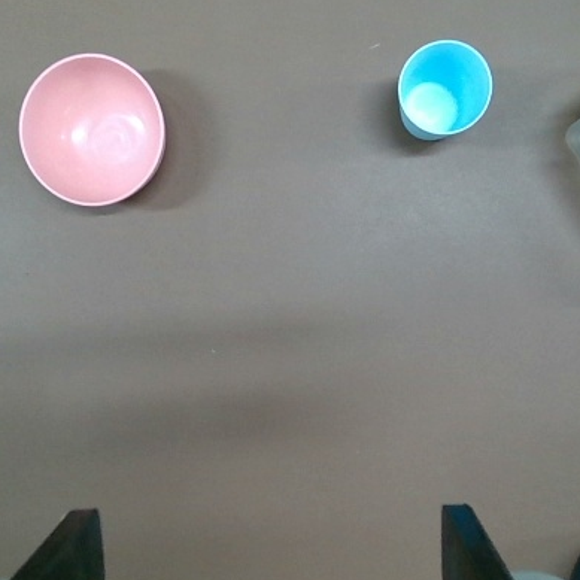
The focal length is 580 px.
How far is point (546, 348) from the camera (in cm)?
56.4
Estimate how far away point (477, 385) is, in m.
0.571
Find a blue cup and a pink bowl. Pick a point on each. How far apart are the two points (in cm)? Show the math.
Blue cup: pixel (446, 84), depth ≈ 53.5 cm
Pink bowl: pixel (91, 115), depth ≈ 55.0 cm
Offset across the image ≈ 33.7 cm
Depth offset = 55.0 - 53.5 = 1.5 cm
Straight-line distance = √(offset across the image² + depth offset²) = √(33.7² + 1.5²) = 33.7 cm
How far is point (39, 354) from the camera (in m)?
0.595
